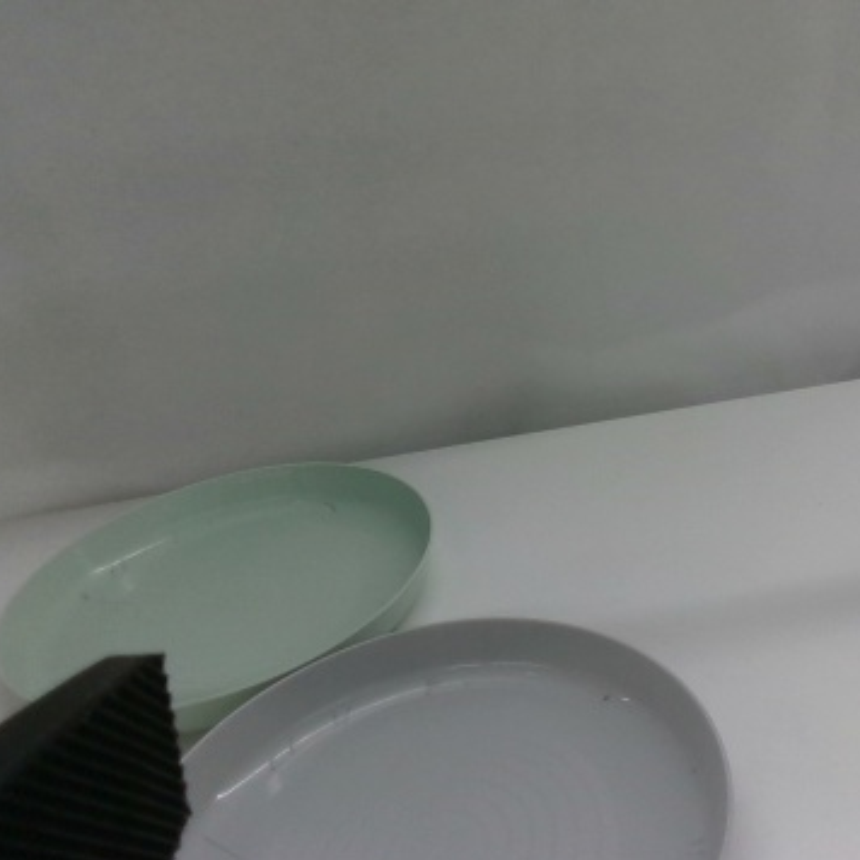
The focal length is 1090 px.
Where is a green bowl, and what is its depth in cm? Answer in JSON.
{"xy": [259, 568], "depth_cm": 52.0}
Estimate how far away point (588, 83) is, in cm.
55.4
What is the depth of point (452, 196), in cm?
56.8
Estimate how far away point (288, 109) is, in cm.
53.6
